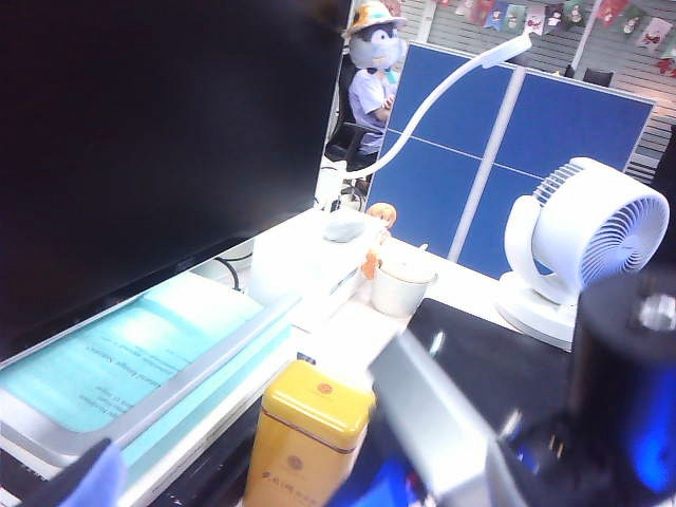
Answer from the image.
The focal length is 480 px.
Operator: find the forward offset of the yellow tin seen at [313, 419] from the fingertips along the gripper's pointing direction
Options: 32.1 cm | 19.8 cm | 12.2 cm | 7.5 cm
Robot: 19.8 cm
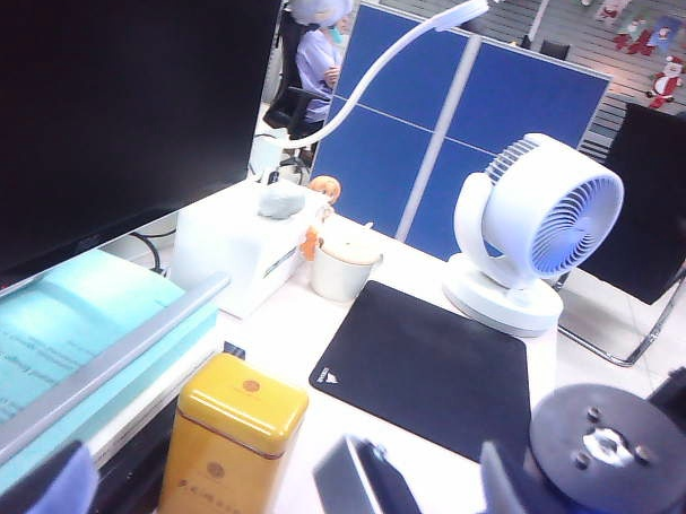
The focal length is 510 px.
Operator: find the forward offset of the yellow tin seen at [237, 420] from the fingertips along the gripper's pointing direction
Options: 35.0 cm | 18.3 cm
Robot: 18.3 cm
